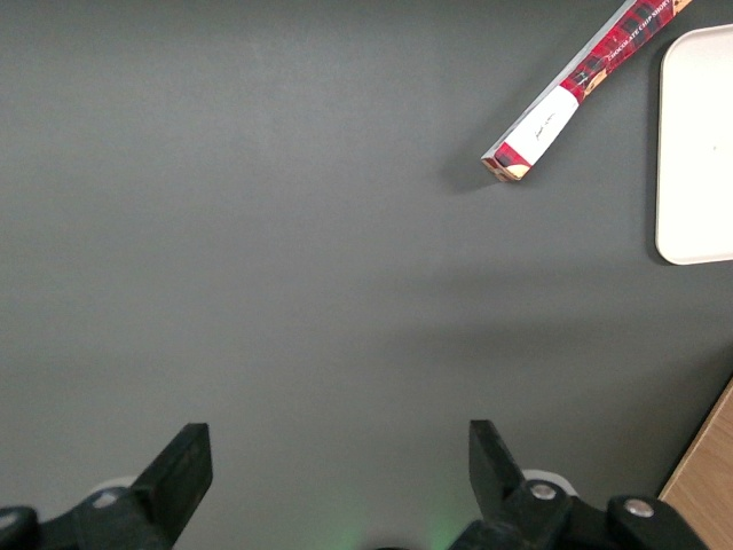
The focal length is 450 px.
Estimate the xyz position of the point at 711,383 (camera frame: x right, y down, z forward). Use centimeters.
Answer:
(46.7, 14.0, 60.3)

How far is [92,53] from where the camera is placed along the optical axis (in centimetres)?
49.9

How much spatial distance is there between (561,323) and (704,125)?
0.28 metres

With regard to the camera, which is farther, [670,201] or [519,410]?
[519,410]

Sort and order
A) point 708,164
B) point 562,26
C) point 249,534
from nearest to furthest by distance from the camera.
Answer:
1. point 562,26
2. point 708,164
3. point 249,534

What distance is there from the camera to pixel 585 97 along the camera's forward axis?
494mm

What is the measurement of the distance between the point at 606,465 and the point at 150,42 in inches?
31.96

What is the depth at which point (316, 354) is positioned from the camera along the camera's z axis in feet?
1.95

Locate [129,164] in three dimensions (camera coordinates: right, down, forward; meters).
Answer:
(-0.289, -0.140, 0.532)

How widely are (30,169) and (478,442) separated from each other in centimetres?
62.5

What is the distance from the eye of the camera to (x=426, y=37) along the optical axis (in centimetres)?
49.5

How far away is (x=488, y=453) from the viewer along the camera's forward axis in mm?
119

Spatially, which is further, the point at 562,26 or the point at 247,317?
the point at 247,317

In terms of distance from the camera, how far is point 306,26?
0.49 m

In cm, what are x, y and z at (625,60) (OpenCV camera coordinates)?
(28.0, -24.2, 48.3)

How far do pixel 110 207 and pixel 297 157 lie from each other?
0.791ft

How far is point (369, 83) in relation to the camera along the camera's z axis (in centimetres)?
50.7

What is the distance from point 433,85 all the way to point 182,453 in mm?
489

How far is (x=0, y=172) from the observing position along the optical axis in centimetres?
45.6

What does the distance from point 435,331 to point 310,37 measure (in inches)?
15.07

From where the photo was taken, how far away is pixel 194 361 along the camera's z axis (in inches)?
23.52

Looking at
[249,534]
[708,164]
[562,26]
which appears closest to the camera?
[562,26]

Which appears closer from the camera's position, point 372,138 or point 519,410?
point 372,138
